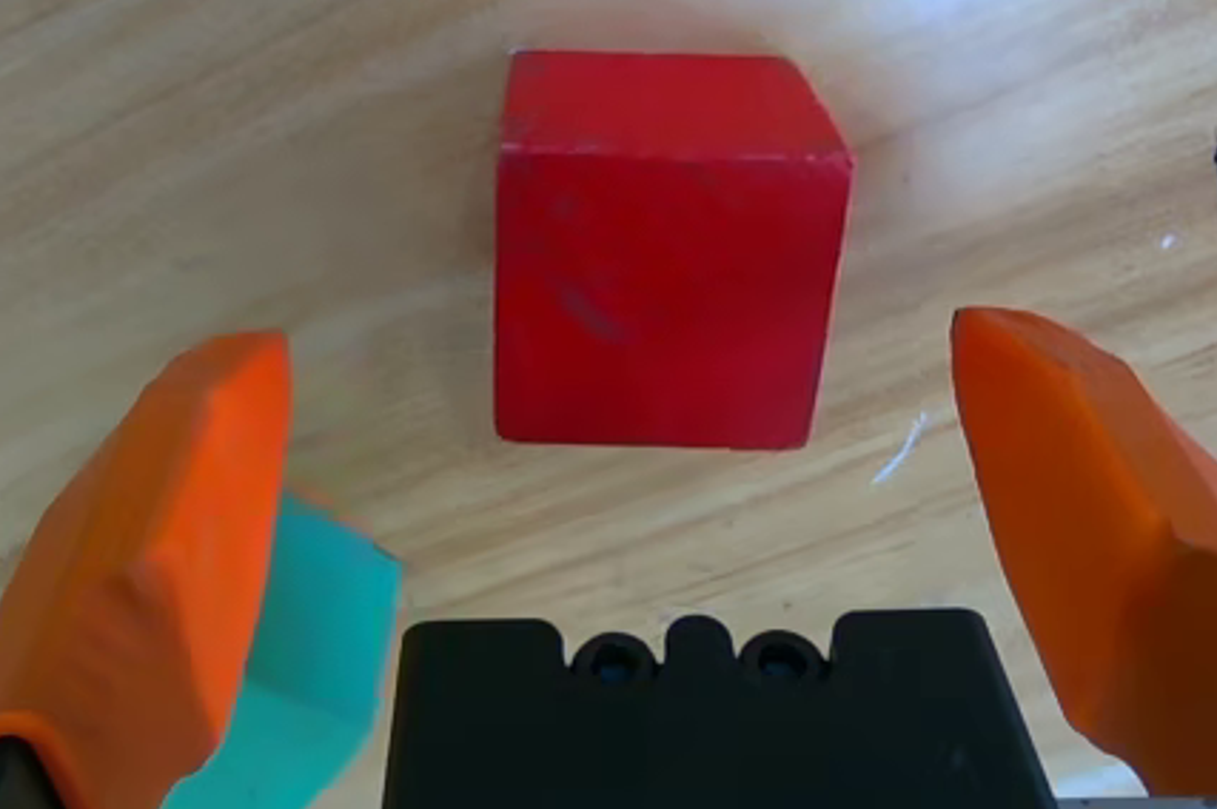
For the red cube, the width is 4 cm.
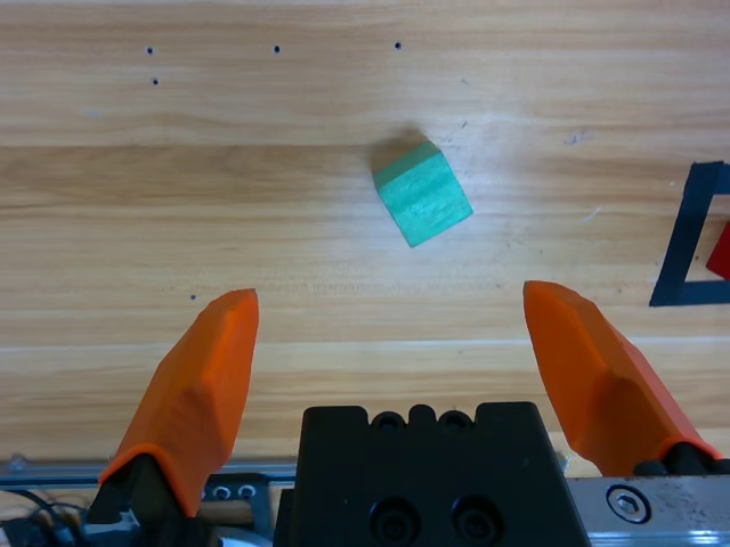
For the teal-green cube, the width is 4 cm.
